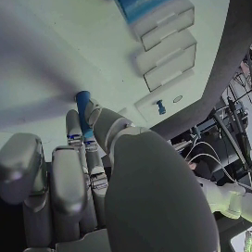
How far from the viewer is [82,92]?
5.13 inches

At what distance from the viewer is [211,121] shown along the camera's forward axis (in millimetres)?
1292

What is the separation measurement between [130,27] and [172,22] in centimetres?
3.8

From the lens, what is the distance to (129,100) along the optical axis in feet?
0.663

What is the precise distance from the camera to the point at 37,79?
0.321 feet

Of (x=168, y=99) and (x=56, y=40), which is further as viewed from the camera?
(x=168, y=99)

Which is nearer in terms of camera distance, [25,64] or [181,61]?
[25,64]

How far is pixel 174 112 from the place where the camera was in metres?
0.329

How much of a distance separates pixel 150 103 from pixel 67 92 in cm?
14.3

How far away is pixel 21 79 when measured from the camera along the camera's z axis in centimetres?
8.7

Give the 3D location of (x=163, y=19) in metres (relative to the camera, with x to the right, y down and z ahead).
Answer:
(0.033, -0.076, 0.095)

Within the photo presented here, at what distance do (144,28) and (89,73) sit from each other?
66 millimetres

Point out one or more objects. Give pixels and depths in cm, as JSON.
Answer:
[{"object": "small blue peg", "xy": [84, 101], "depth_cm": 12.6}]

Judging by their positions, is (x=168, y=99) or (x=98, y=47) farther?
(x=168, y=99)

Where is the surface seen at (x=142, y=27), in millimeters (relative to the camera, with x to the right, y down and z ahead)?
(15, -71, 100)

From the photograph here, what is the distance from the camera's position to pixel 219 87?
1.054 ft

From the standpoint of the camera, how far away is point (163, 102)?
241 mm

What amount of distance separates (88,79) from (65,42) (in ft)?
0.152
